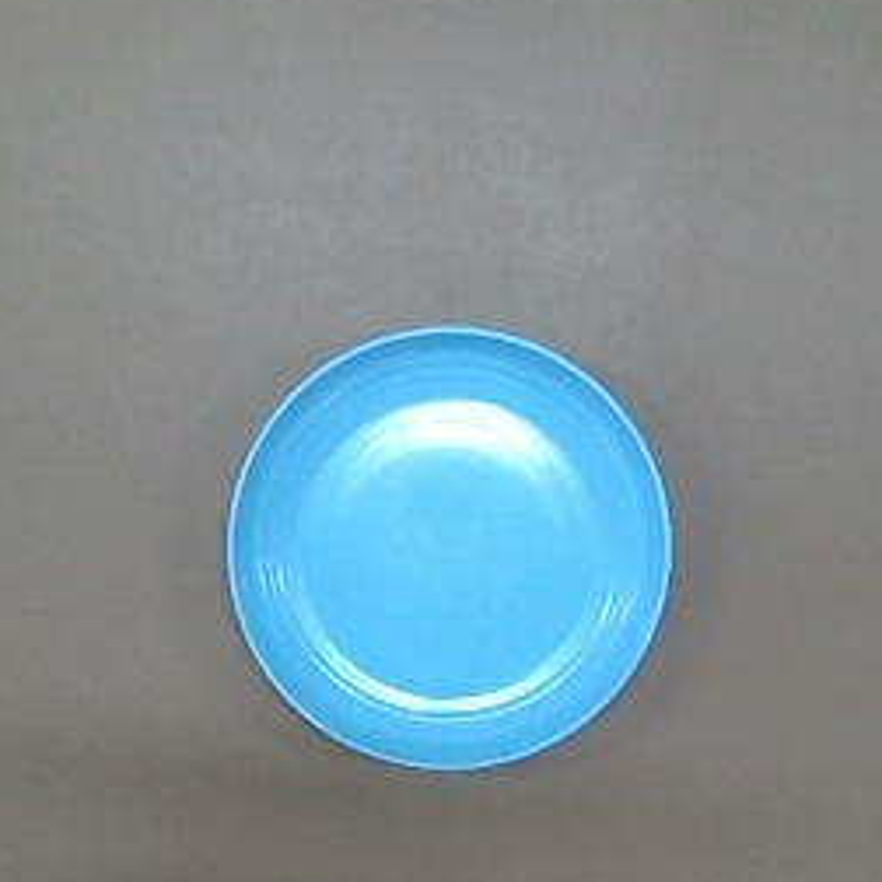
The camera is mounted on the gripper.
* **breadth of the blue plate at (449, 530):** 8 inches
